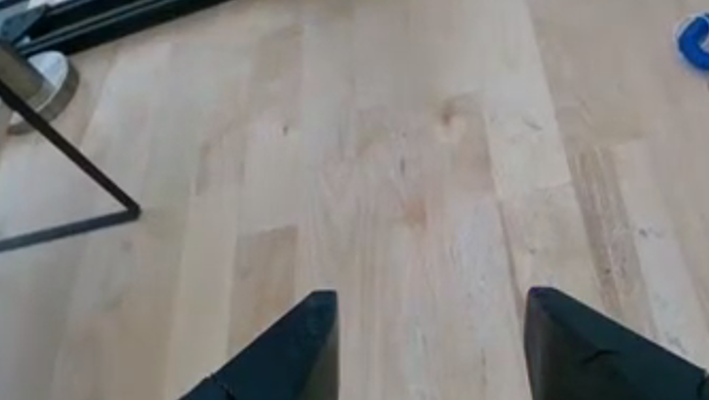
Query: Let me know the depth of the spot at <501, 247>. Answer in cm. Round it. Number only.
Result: 42
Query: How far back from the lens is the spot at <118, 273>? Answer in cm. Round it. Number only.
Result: 53
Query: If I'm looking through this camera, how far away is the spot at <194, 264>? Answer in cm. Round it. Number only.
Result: 50
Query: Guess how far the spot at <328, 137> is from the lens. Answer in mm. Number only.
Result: 525
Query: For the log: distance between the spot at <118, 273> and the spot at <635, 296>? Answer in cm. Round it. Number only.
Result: 37
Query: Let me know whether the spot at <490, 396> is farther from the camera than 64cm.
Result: no
